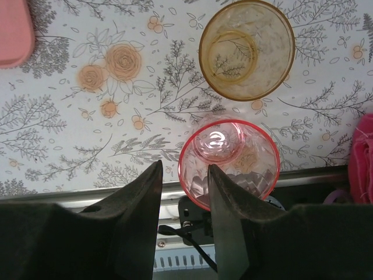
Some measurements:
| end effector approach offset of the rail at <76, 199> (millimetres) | 51 |
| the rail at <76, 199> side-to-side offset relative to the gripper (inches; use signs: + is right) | -5.8 |
